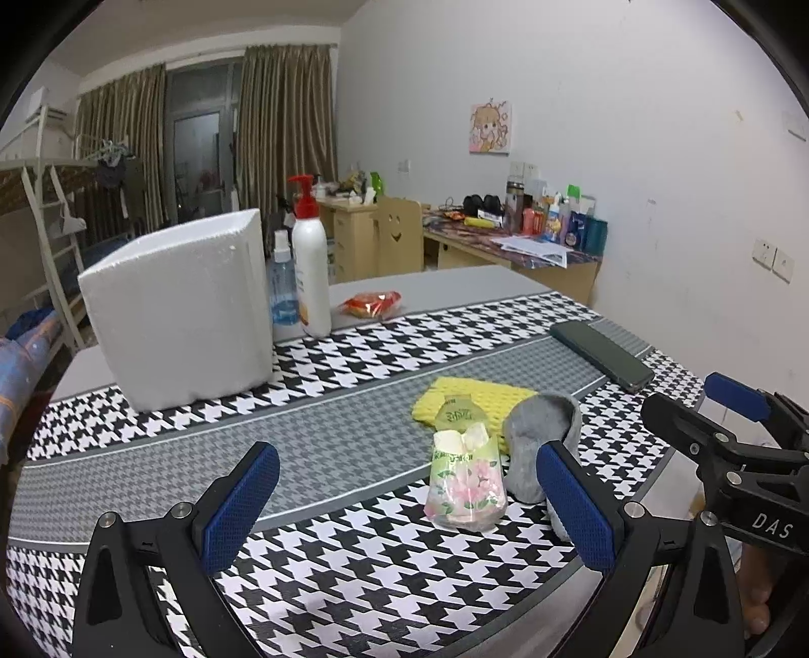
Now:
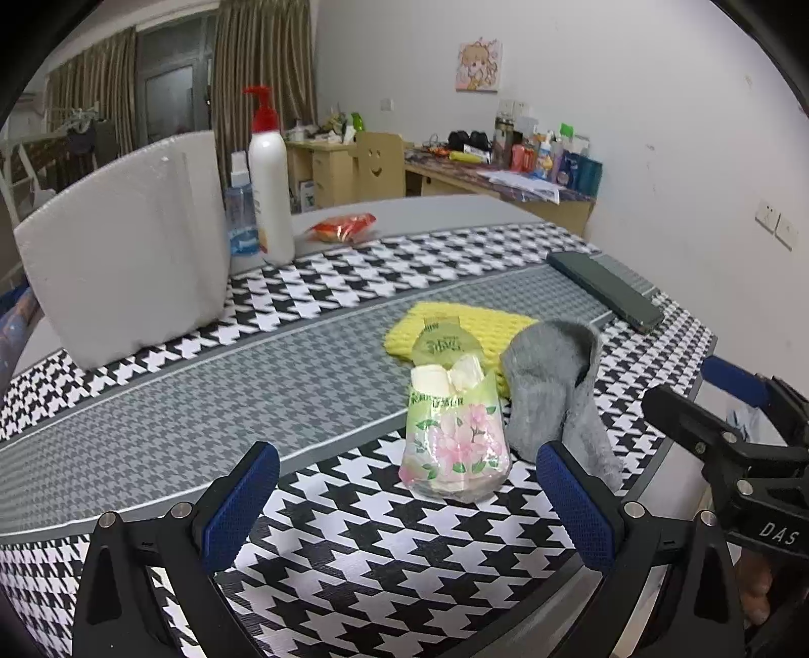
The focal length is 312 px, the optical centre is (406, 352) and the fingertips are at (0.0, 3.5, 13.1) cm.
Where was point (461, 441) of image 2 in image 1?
[471, 486]
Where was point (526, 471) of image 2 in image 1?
[520, 510]
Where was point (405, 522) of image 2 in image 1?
[428, 545]
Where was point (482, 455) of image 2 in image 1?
[486, 496]
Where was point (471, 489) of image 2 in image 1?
[477, 520]
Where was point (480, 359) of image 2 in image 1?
[486, 425]
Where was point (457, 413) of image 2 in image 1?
[468, 466]
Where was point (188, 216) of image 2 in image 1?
[251, 299]
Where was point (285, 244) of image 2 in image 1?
[324, 320]
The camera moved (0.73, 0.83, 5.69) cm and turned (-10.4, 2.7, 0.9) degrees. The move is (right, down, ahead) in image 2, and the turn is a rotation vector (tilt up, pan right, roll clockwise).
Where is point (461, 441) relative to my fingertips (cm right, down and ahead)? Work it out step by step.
Same point in image 1: (471, 486)
Lens distortion: too large to triangulate
Estimated depth: about 13.9 cm
Right of the camera = (x - centre x) * depth / focal length = (461 - 406) * 13.9 / 312 = 2.5 cm
Down from the camera = (y - centre y) * depth / focal length = (441 - 352) * 13.9 / 312 = 4.0 cm
From the fingertips = (right, down, depth) - fingertips = (2.5, 4.0, 13.9) - (0.0, 3.5, 13.1) = (2.5, 0.5, 0.8) cm
Between the fingers? maybe
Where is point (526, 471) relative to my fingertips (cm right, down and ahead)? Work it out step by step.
Same point in image 1: (520, 510)
Lens distortion: too large to triangulate
Estimated depth: about 15.3 cm
Right of the camera: about 6.5 cm
Down from the camera: about 6.5 cm
From the fingertips = (right, down, depth) - fingertips = (6.5, 6.5, 15.3) - (0.0, 3.5, 13.1) = (6.5, 3.0, 2.2) cm
Between the fingers? no
